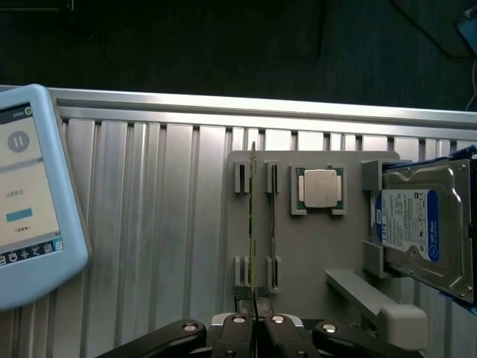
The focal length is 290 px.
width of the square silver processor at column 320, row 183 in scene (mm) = 39
